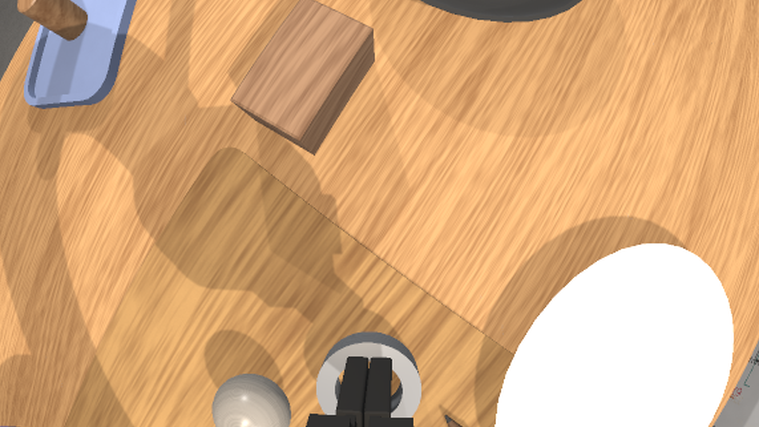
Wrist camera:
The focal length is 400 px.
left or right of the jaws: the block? left
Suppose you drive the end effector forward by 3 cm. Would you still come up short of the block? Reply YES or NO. NO
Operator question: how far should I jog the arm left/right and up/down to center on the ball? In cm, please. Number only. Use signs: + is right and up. (-5.3, -1.5)
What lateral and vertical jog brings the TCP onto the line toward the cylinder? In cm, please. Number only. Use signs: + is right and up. (-20.1, 19.2)
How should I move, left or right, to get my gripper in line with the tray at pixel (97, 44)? left
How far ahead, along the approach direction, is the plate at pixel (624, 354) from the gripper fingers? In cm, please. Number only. 2.5
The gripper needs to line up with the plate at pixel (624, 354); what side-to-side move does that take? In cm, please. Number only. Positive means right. 14.4
